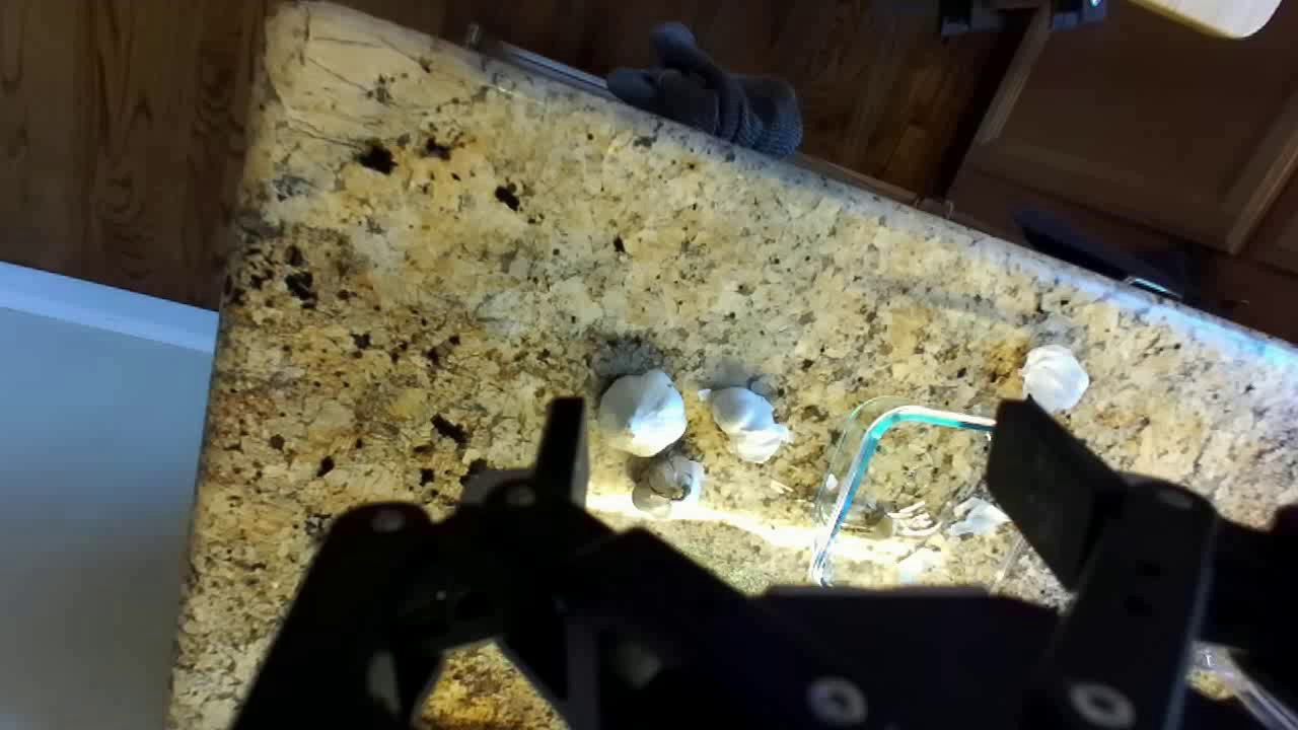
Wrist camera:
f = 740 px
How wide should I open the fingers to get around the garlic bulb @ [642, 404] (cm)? 5.8 cm
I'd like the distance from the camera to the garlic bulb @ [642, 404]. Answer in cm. 50.5 cm
